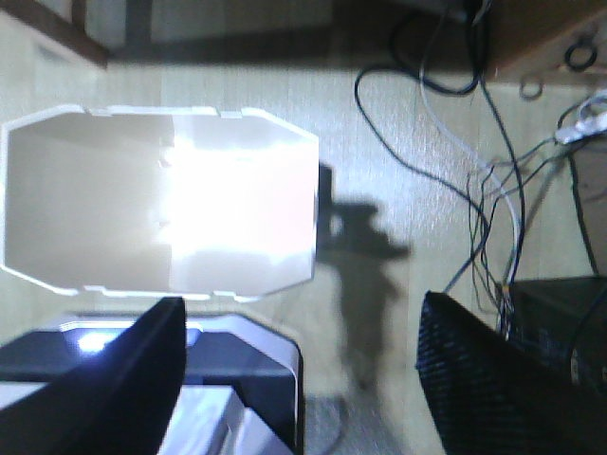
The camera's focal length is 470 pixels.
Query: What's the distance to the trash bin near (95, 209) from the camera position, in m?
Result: Roughly 0.666 m.
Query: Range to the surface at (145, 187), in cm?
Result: Roughly 71.6 cm.
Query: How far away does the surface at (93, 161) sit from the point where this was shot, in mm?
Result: Roughly 570 mm.
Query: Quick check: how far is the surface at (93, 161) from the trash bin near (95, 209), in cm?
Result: Roughly 11.8 cm.
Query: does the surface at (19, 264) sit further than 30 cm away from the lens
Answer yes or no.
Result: Yes.
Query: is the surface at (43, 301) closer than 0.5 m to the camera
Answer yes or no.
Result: No.
